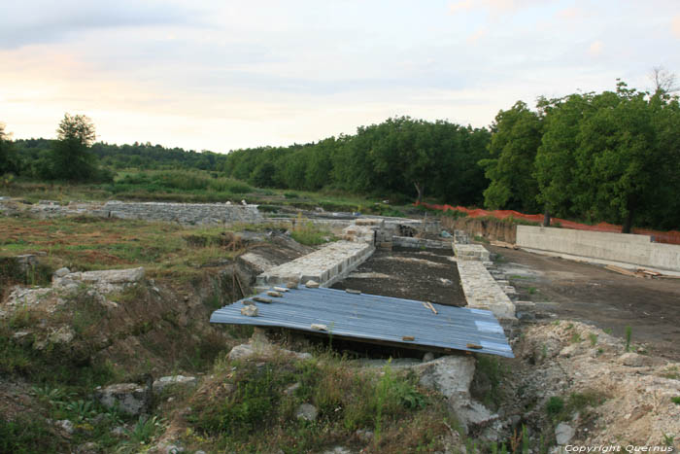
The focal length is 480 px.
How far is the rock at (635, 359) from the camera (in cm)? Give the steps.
Edges: (617, 359), (648, 363)
Physical size ≈ 36.4 cm
Apparent size = √((648 - 617)² + (363 - 359)²) = 31 px
Distance from the camera = focal length × physical size / apparent size = 480 × 36.4 / 31 = 563.6 cm
